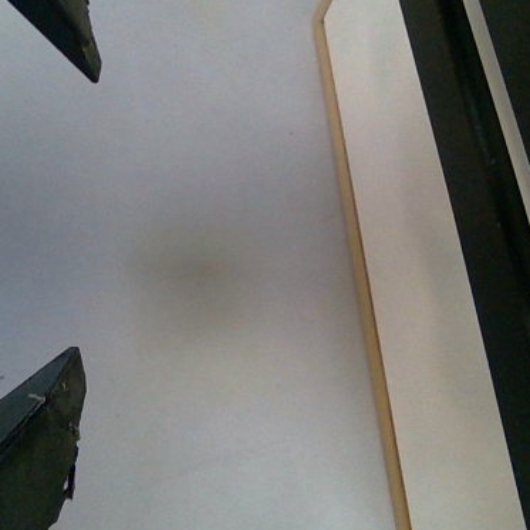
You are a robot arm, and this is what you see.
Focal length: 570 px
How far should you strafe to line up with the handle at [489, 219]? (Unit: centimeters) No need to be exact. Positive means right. 3
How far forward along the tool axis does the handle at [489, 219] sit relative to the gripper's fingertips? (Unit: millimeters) 13
